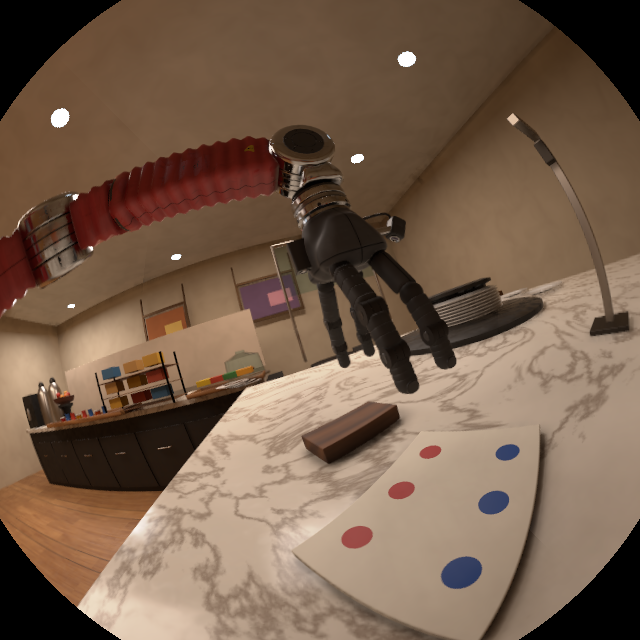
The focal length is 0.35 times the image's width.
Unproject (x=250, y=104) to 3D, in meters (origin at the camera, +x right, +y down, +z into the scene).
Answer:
(-0.621, -1.927, 1.307)

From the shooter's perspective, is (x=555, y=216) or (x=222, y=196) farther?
(x=555, y=216)

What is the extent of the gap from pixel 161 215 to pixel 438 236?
4.072 meters

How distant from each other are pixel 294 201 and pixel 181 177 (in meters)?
0.120

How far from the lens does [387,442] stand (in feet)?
0.933

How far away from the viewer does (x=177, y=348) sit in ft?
9.502

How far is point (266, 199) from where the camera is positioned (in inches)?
115.11

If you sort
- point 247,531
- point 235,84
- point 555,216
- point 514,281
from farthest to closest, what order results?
point 514,281, point 555,216, point 235,84, point 247,531

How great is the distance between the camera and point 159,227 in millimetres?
2474

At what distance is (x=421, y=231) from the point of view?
12.184ft

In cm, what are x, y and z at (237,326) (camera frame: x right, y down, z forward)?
(-118.6, 9.3, 311.7)

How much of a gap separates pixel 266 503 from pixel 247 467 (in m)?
0.123

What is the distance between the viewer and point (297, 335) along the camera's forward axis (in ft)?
7.042

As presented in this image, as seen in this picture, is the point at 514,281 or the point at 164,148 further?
the point at 514,281

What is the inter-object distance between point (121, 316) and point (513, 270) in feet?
22.550

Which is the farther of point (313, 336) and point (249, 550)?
point (313, 336)

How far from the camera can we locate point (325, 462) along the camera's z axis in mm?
282

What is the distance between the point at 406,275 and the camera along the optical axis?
16.3 centimetres

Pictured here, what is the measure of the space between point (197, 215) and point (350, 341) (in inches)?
135.00

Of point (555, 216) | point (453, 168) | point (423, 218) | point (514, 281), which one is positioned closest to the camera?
point (555, 216)

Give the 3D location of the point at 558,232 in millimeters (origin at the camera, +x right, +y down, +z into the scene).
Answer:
(2631, -965, 1360)

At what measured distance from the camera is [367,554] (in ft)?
0.322

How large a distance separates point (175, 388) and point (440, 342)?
3.623 m
